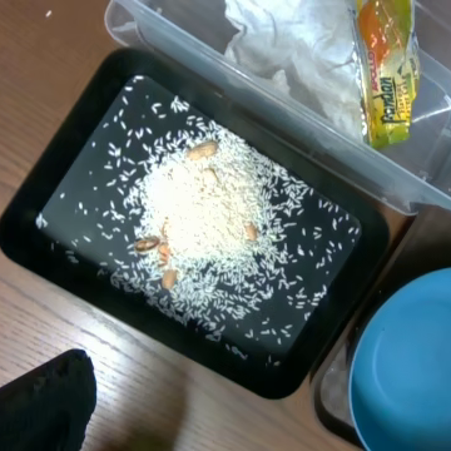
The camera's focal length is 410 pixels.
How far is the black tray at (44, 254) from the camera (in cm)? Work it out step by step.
True span ≈ 29.8 cm
Edge pixels: (54, 138), (349, 313)
Span in the image = sqrt((349 - 54)^2 + (313 - 138)^2) = 343 px
Distance from the camera = focal length * true span / span in the image = 410 * 29.8 / 343 = 35.6 cm
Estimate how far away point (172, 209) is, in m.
0.35
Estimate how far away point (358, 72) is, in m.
0.33
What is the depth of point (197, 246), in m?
0.36
